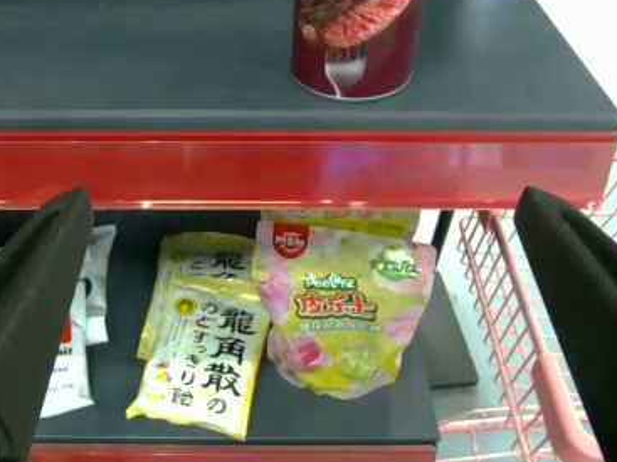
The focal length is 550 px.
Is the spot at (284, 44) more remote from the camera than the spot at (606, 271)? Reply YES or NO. YES
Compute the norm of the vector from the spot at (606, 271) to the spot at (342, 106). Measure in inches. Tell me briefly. It's about 7in.
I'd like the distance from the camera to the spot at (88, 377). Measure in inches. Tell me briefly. Somewhere near 24in.
